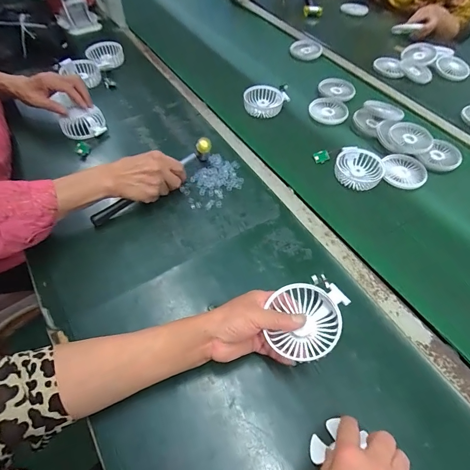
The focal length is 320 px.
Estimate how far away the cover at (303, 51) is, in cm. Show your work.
Edge pixels: (289, 50), (322, 50)
True size ≈ 9.6 cm
Apparent size = 322 − 289 = 33 px
Depth = focal length × true size ÷ apparent size = 320 × 9.6 ÷ 33 = 93.1 cm
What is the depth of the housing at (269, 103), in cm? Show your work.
Edge pixels: (243, 99), (290, 99)
True size ≈ 11.0 cm
Apparent size = 290 − 243 = 47 px
Depth = focal length × true size ÷ apparent size = 320 × 11.0 ÷ 47 = 74.9 cm
